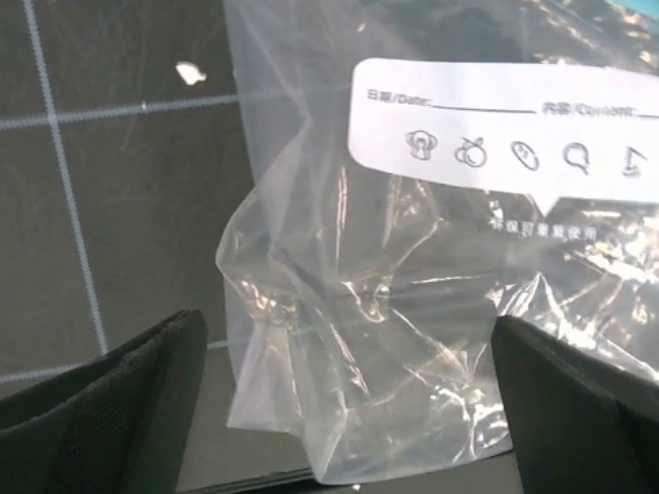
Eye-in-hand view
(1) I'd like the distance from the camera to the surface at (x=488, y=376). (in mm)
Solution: ~249 millimetres
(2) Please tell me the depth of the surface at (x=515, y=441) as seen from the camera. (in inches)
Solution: ~5.0 inches
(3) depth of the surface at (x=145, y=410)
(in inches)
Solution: ~4.2 inches
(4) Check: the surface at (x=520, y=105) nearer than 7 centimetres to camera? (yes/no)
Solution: No
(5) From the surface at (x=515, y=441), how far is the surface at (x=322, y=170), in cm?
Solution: ~14.8 centimetres
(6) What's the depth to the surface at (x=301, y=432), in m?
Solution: ~0.258 metres
